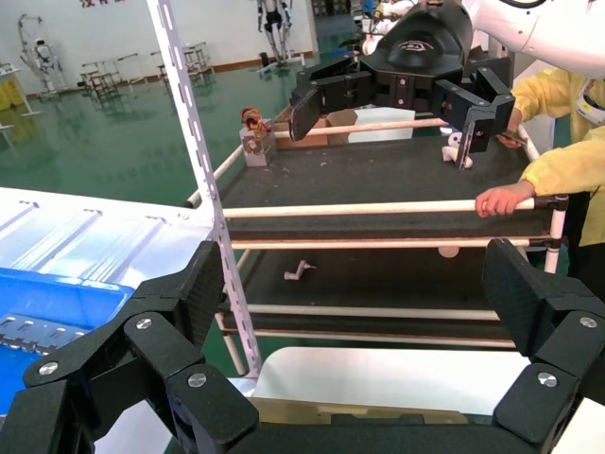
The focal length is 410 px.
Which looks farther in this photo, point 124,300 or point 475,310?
point 475,310

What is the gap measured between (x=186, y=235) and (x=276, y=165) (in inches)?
37.74

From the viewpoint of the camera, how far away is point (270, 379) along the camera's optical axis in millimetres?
735

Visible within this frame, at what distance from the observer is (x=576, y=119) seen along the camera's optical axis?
1.231 meters

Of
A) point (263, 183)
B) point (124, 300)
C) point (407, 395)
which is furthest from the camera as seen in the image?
point (263, 183)

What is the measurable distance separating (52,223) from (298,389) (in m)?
0.494

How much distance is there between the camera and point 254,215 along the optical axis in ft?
3.920

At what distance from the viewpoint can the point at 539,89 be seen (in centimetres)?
137.6

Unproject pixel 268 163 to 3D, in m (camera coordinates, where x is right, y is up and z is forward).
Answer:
(-0.128, 0.248, 1.617)

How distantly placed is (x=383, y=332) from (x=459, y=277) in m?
0.350

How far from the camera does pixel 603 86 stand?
1073mm

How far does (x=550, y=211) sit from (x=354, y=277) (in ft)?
2.285

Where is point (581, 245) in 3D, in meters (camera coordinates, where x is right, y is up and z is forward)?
(0.831, -0.055, 1.166)

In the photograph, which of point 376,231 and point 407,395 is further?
point 376,231

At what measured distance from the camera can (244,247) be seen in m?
1.219

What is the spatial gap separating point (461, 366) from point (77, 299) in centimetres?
60.0

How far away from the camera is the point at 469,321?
128.8 cm

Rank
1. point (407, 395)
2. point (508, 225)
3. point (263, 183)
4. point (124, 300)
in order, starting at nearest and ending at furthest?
1. point (124, 300)
2. point (407, 395)
3. point (508, 225)
4. point (263, 183)

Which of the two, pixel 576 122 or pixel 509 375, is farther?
pixel 576 122

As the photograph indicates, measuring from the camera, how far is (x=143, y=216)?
70.2cm

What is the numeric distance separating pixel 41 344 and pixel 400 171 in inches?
44.71

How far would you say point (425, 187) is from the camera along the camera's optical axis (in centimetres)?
123.2

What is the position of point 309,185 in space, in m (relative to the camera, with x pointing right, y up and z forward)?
(0.026, 0.137, 1.383)
